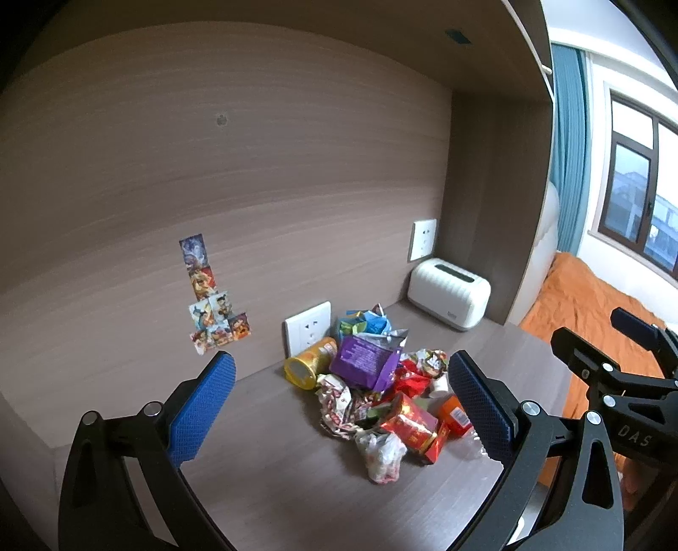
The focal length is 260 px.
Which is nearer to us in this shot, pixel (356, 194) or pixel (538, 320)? Pixel (356, 194).
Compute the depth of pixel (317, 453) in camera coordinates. 0.282 m.
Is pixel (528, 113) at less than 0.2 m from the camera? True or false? False.
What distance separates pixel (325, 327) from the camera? 0.447 m.
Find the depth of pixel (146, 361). 0.262 m.
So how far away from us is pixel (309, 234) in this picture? 0.356 m.
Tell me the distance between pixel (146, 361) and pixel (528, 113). 0.745 m.
